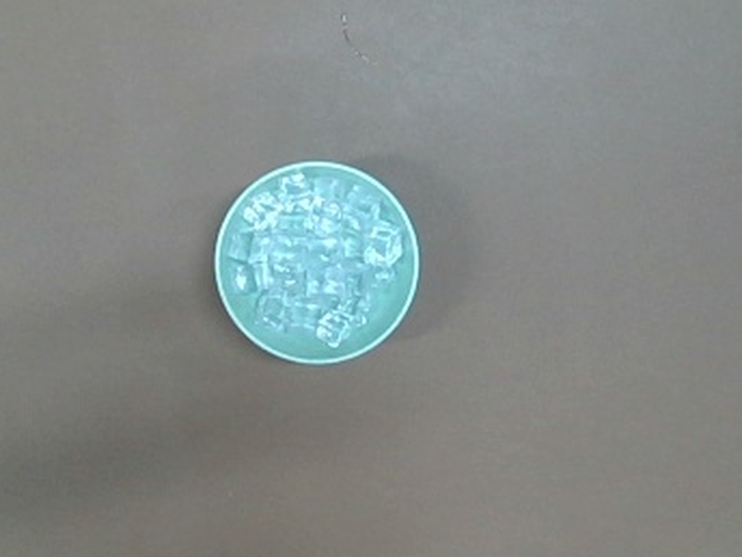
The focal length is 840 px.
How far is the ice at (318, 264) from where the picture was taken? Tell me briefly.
The camera is separated from the ice at (318, 264) by 573 mm.
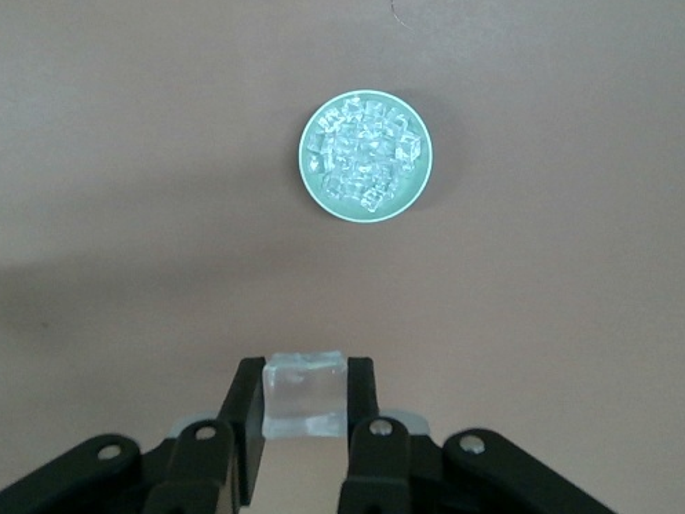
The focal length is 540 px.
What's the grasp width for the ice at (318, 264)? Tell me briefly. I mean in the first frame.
In reality, the ice at (318, 264) is 108 mm wide.
